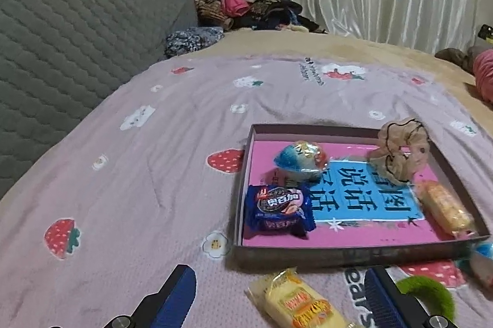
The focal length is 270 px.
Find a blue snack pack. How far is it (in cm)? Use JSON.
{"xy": [273, 207], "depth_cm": 28.5}
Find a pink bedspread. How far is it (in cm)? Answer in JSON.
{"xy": [131, 197], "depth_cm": 30.7}
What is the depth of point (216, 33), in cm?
114.3
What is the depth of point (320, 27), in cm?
188.2
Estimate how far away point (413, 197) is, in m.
0.338
